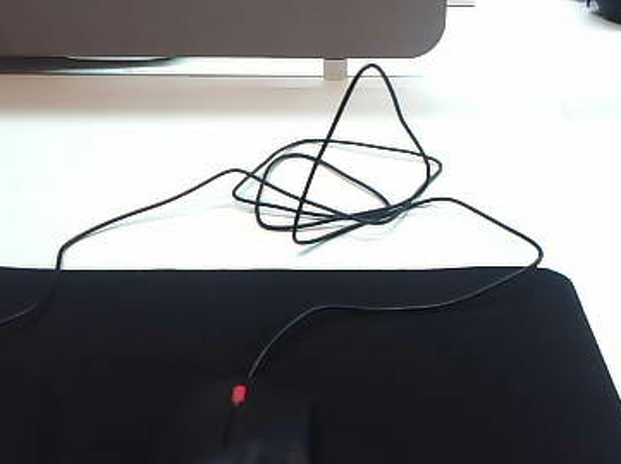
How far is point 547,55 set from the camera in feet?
2.506

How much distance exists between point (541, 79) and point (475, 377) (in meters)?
0.428

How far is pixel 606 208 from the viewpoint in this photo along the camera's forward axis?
1.603 feet

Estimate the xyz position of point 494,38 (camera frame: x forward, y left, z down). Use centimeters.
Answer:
(82.4, -19.9, -20.9)

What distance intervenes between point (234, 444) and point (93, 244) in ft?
0.739

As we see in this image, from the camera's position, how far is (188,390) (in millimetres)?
354

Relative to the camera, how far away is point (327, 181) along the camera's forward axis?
0.540 metres

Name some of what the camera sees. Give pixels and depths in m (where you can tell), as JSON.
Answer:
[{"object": "black mouse mat", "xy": [479, 437], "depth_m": 0.322}, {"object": "dark mouse", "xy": [212, 454], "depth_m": 0.284}, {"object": "thin black cable", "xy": [325, 186]}]

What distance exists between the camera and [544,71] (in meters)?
0.722

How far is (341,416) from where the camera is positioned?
0.335 meters

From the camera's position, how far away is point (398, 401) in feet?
1.123

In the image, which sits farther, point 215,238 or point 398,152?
point 398,152

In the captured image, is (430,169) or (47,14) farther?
(47,14)

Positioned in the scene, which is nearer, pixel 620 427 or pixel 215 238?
pixel 620 427

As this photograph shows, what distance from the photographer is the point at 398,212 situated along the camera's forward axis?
493mm

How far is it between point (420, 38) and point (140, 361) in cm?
42.9

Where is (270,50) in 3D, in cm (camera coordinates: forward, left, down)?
(70.9, 3.6, -16.6)

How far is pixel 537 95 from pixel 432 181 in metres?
0.196
